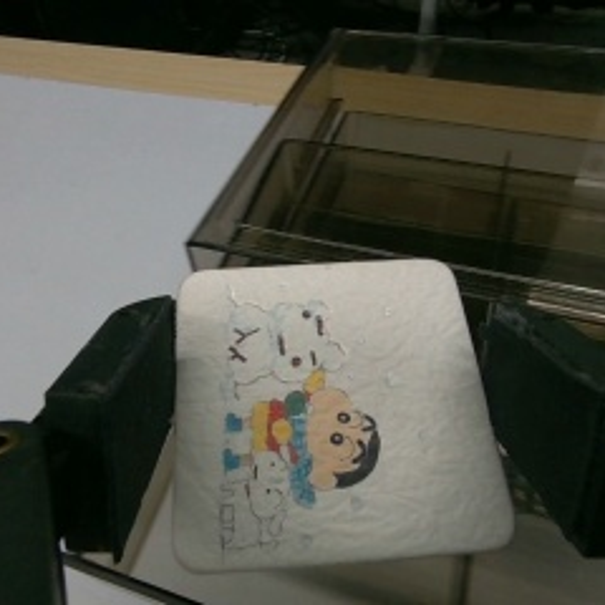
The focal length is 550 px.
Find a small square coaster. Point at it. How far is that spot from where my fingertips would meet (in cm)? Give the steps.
Where the fingertips would meet: pixel (324, 344), depth ≈ 11.2 cm
Small square coaster: pixel (339, 460), depth ≈ 8.5 cm
Ahead = object depth - fingertip depth = 8.5 - 11.2 = -2.7 cm
Right of the fingertips ≈ 0.0 cm
Down from the fingertips ≈ 1.6 cm
Straight-line distance = √(ahead² + right² + down²) = √((-2.7)² + 0.0² + 1.6²) = 3.1 cm
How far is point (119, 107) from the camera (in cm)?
39.1
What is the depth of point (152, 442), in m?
0.08
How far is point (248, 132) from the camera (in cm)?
35.8
